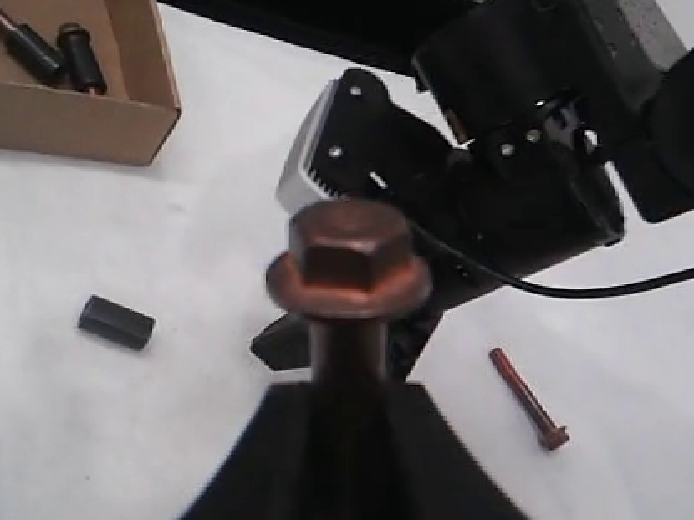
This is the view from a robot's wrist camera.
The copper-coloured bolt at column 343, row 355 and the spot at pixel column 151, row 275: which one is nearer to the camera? The copper-coloured bolt at column 343, row 355
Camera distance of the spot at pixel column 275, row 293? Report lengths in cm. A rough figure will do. About 10 centimeters
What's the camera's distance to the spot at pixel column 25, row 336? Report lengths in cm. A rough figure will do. About 38 centimeters
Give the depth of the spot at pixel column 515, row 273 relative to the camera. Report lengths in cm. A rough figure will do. About 34 centimeters
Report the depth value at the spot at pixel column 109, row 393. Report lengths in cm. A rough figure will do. About 39 centimeters
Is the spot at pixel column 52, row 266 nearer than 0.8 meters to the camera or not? Yes
